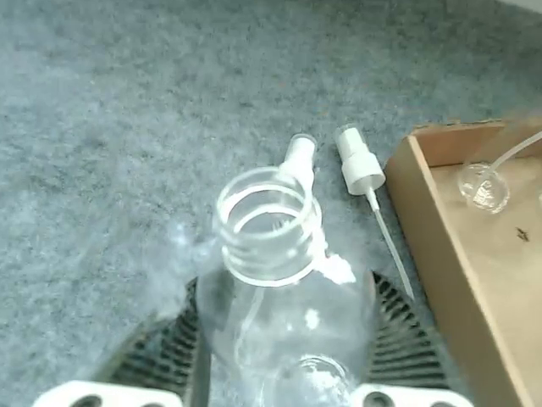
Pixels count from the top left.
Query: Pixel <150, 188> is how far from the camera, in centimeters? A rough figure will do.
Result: 22
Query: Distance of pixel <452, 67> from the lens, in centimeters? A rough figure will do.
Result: 30
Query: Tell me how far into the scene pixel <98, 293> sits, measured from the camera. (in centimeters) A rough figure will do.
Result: 19
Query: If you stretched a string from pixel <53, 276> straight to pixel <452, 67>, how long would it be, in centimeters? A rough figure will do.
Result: 31
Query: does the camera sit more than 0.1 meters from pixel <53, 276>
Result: Yes
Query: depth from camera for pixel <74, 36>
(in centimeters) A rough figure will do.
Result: 25
